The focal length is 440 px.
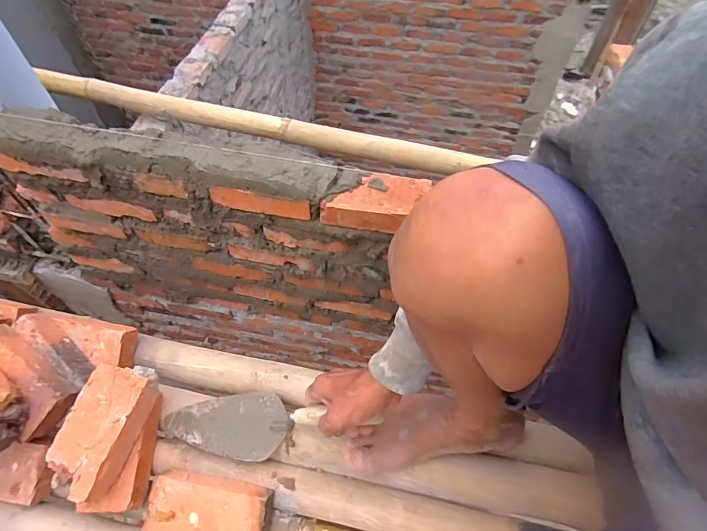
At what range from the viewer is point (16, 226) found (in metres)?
0.928

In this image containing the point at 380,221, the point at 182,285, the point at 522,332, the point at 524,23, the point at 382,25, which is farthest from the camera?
the point at 382,25

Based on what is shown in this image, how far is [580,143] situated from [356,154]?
37.60 inches

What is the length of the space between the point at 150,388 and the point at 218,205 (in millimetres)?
285

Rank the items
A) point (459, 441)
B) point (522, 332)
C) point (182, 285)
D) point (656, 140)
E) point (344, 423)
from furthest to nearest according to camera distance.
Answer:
point (182, 285)
point (459, 441)
point (344, 423)
point (522, 332)
point (656, 140)

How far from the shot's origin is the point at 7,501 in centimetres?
60.5

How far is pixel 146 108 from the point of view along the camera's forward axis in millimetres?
1263

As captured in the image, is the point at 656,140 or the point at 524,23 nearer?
the point at 656,140

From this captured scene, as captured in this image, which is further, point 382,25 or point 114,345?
point 382,25

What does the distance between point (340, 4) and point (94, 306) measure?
2123 millimetres

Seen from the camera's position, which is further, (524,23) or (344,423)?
(524,23)

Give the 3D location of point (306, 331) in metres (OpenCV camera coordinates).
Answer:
(-0.107, 0.152, 1.000)

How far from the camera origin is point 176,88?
4.653 ft

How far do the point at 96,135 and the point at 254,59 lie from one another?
56.45 inches

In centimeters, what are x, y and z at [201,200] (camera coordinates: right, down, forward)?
(-23.9, -10.2, 68.5)

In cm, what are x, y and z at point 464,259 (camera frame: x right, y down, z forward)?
(5.7, -0.3, 22.3)

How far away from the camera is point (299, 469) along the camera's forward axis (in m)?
0.630

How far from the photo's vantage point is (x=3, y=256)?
0.994 m

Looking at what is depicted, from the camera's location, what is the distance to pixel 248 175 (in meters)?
0.632

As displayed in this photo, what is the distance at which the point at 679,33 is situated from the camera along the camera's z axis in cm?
19.4

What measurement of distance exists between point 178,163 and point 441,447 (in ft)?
1.805

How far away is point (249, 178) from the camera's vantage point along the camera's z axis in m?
0.632

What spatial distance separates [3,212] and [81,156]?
1.257ft
